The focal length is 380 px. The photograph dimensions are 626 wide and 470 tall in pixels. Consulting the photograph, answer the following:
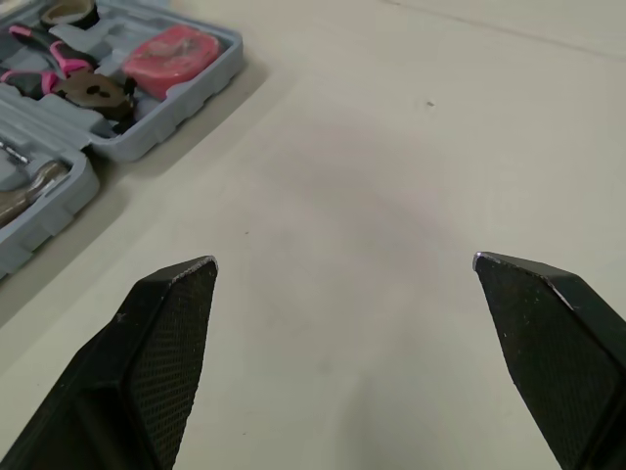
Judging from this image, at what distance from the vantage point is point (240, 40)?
0.24m

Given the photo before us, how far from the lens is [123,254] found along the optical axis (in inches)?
7.22

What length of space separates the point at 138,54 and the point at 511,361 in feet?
0.87

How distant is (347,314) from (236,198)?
0.09 metres

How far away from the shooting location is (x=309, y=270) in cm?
16.9

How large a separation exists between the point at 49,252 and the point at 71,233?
0.043 feet

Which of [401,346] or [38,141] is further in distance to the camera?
[38,141]

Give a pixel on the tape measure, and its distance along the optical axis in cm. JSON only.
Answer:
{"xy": [173, 55], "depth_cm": 23.7}

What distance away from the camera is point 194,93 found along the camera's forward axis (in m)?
0.23

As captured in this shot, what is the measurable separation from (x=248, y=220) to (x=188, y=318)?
0.11 meters

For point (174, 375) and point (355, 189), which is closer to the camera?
point (174, 375)

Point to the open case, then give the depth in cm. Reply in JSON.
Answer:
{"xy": [167, 109], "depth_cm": 21.6}

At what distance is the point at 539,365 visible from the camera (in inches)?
2.91

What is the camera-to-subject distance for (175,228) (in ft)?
0.62

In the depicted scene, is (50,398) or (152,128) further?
(152,128)

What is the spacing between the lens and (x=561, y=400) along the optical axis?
0.07m

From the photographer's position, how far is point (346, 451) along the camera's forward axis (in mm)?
129

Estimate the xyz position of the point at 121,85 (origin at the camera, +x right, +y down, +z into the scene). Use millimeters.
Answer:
(-124, -97, 245)

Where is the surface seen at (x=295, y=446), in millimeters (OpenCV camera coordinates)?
(-6, 73, 131)
